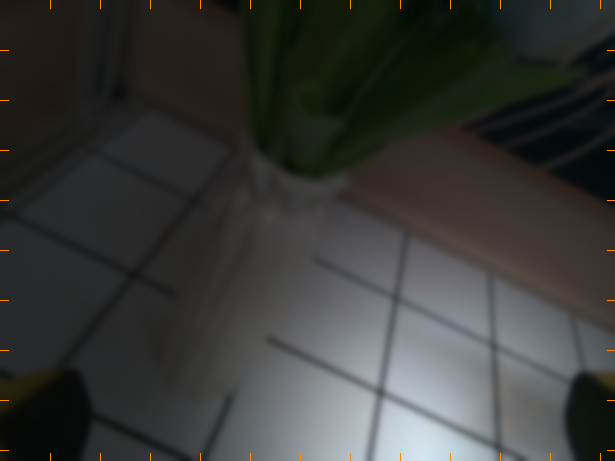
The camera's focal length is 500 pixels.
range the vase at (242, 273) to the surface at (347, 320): 0.192 metres.
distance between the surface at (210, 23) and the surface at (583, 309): 0.501 metres.
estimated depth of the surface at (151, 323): 0.339 metres.
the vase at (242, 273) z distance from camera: 0.232 metres.
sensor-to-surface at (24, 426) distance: 0.078 metres.
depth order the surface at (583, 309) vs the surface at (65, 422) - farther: The surface at (583, 309).
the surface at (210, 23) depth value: 0.487 metres.
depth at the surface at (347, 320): 0.405 metres.
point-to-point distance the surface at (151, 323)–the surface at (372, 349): 0.168 metres.
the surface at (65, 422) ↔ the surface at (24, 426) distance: 0.012 metres.
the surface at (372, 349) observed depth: 0.393 metres.
